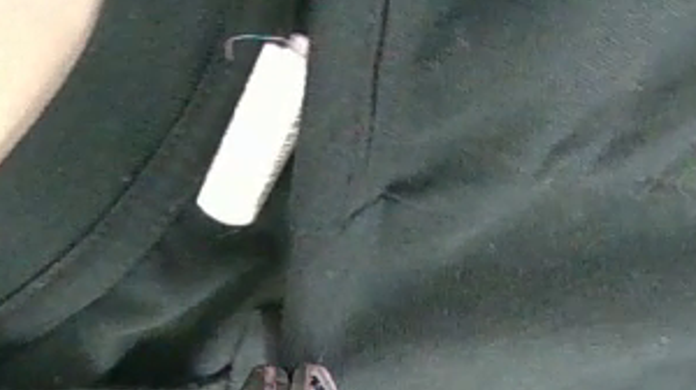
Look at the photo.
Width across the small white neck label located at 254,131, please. 11mm
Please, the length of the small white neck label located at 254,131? 35mm
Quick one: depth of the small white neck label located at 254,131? 148mm
